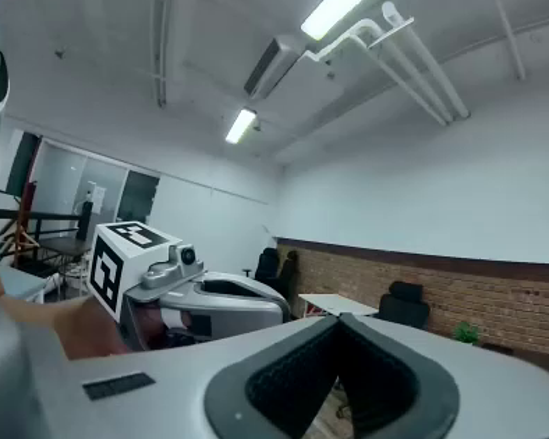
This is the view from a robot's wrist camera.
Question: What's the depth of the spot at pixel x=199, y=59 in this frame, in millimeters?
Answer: 2479

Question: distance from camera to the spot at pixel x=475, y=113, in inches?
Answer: 47.1

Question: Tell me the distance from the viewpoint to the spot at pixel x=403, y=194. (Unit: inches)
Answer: 72.8

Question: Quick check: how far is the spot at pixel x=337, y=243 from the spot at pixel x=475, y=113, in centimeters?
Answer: 219.2

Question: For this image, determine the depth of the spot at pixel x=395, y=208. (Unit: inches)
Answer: 75.6

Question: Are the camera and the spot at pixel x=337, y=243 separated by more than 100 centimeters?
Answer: Yes

